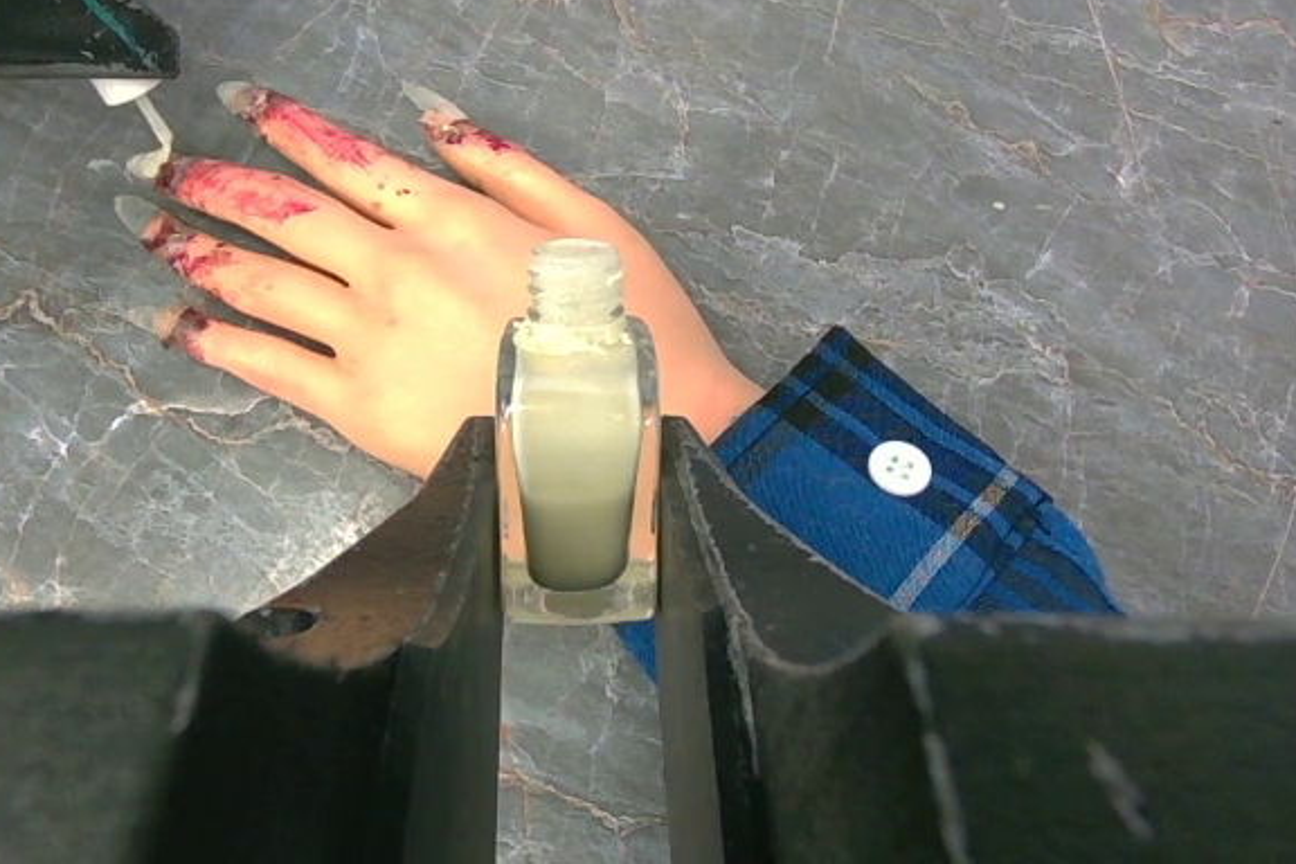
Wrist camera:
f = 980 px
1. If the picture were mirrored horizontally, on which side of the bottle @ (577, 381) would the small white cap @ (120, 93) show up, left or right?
Right.
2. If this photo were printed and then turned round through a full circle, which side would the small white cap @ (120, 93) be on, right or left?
Left.
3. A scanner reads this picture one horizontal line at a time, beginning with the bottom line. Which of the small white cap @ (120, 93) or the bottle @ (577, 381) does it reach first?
The bottle.
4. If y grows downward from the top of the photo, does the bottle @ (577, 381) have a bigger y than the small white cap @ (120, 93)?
Yes.
